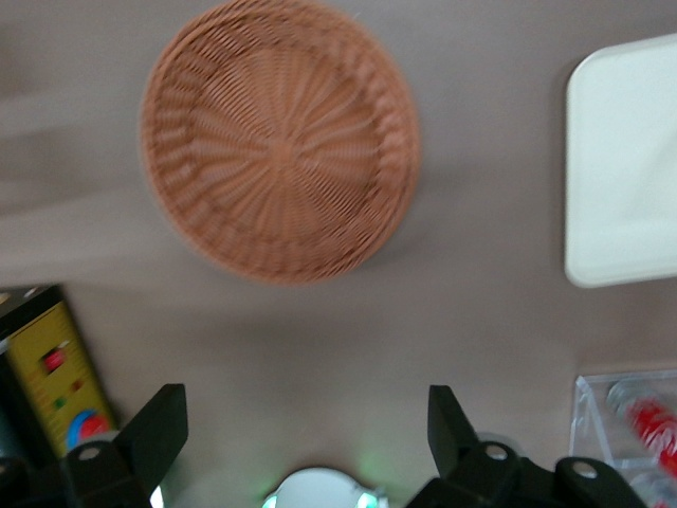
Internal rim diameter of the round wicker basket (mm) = 276
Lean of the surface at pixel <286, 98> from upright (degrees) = 88
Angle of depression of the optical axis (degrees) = 68
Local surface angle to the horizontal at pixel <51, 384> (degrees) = 88
